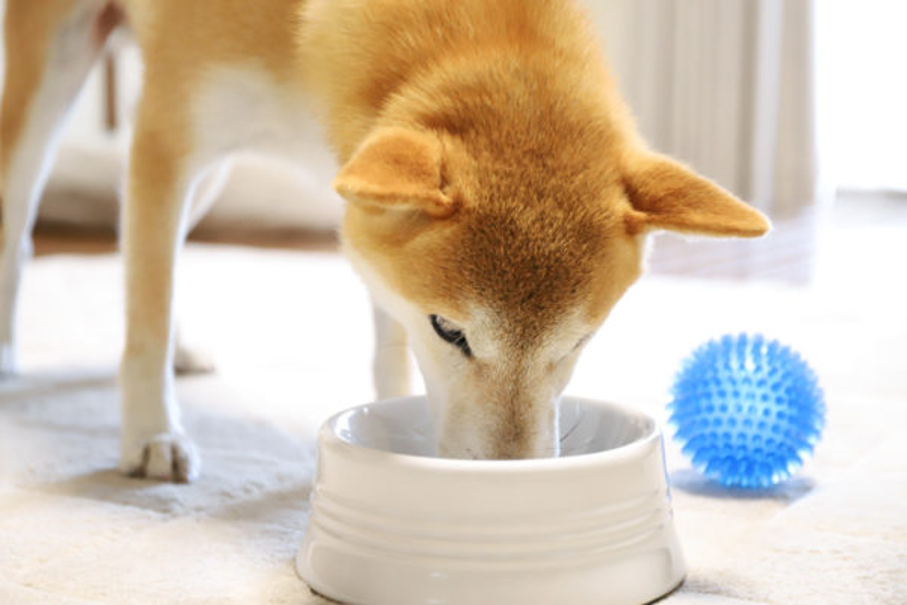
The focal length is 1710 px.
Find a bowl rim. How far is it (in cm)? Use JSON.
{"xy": [495, 465], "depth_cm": 68.0}
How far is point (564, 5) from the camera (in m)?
0.83
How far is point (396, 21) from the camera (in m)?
0.82
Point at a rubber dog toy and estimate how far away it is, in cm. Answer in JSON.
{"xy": [747, 410], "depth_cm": 84.3}
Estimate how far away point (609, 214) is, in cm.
74.9
